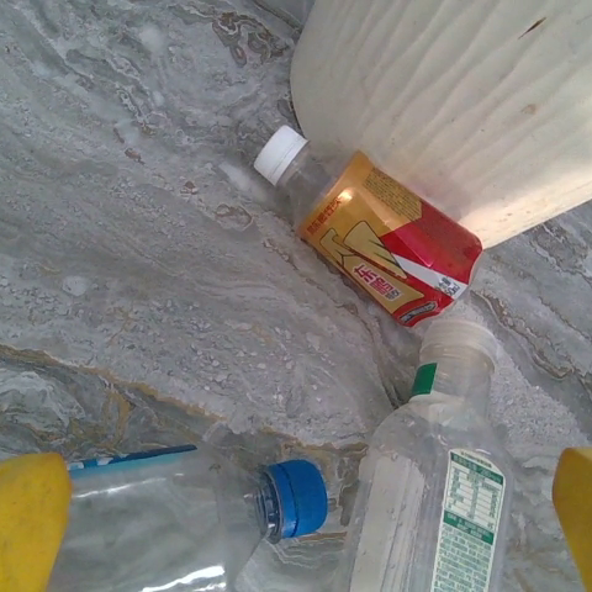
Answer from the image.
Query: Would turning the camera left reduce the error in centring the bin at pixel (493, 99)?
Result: no
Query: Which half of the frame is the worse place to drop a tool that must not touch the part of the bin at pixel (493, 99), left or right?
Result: right
